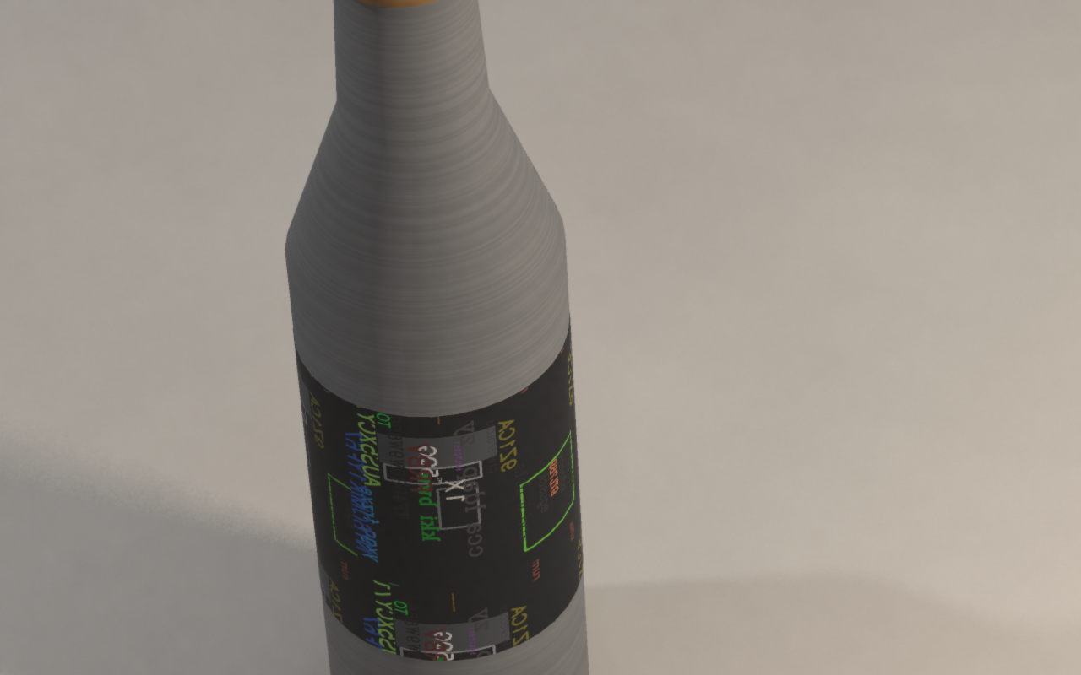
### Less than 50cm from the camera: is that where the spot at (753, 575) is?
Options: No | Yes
No

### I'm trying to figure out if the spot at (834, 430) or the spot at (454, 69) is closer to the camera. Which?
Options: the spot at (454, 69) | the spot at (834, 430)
the spot at (454, 69)

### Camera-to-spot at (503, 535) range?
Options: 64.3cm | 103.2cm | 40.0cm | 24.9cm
103.2cm

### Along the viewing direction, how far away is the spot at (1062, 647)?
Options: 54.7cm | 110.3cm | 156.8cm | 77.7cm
110.3cm

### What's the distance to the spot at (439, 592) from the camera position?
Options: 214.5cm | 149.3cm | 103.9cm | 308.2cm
103.9cm

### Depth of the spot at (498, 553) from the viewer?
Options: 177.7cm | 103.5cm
103.5cm

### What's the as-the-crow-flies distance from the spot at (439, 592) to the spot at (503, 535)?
2.0cm

